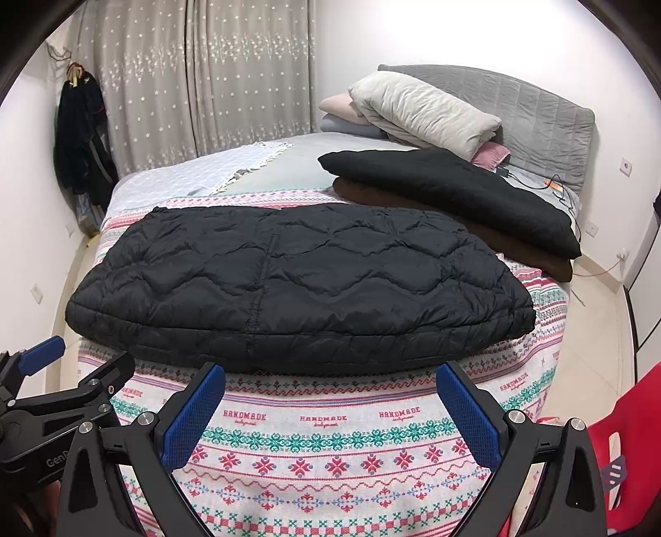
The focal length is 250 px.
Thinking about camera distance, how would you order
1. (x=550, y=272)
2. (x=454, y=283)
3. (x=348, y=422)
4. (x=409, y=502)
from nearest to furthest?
(x=409, y=502), (x=348, y=422), (x=454, y=283), (x=550, y=272)

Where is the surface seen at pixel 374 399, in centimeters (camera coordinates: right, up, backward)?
(3.9, -9.9, -21.4)

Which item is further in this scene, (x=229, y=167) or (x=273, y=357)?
(x=229, y=167)

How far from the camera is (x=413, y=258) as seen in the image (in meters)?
0.277

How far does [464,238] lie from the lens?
1.012 ft

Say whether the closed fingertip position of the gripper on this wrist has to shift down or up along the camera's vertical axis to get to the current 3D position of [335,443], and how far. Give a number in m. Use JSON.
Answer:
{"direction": "down", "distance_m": 0.089}

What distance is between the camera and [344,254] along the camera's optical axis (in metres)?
0.280

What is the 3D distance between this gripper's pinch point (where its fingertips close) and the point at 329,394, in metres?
0.106

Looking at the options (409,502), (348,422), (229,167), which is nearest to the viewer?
(409,502)

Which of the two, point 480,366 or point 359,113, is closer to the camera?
point 480,366

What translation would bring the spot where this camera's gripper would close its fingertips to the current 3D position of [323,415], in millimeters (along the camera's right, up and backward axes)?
(-9, -72, -72)

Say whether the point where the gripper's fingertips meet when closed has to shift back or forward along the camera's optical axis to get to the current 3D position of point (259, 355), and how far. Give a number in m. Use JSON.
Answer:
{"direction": "forward", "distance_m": 0.073}

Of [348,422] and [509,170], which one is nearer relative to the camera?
[348,422]

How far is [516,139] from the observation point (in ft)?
3.630

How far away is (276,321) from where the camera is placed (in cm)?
20.8

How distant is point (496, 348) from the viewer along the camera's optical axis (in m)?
0.260

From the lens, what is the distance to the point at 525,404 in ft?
0.650

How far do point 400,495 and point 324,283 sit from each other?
0.199 m

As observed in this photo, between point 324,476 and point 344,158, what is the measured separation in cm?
63.0

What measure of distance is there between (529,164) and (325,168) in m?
1.438

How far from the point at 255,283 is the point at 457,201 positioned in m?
0.440

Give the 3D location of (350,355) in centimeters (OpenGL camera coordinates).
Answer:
(1.6, -5.6, -20.9)

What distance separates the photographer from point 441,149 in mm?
680

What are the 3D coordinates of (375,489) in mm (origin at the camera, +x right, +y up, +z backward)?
(33, -154, -150)

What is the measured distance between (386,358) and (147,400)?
0.786 ft

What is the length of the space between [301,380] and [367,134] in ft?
5.728

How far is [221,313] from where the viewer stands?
8.14 inches
